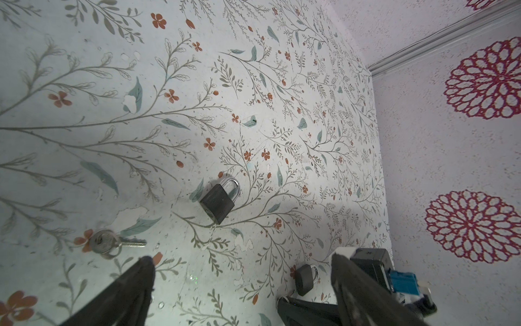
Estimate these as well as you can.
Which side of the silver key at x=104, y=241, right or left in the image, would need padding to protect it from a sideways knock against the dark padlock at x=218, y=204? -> right
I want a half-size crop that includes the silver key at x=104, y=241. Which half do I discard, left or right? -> right
